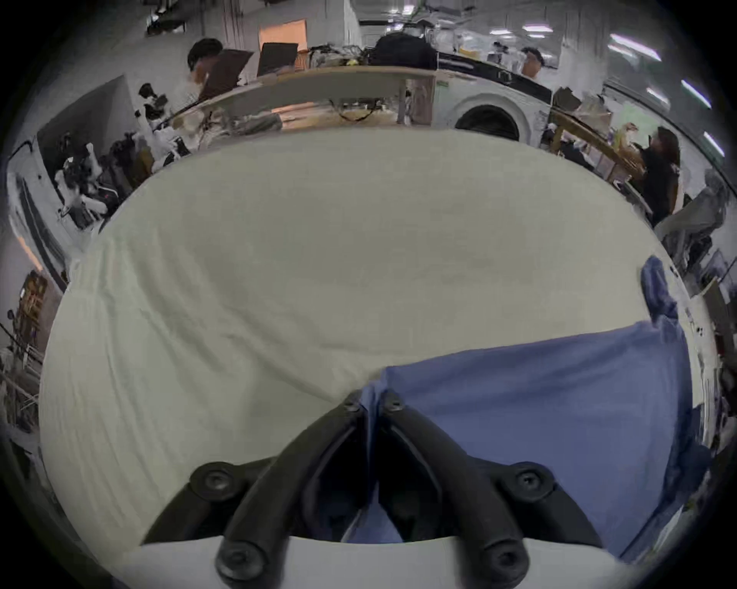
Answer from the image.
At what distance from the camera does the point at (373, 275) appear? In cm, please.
17.5 centimetres
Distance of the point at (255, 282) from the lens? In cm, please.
17.2 centimetres
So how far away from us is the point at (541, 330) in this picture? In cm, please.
14.6 centimetres
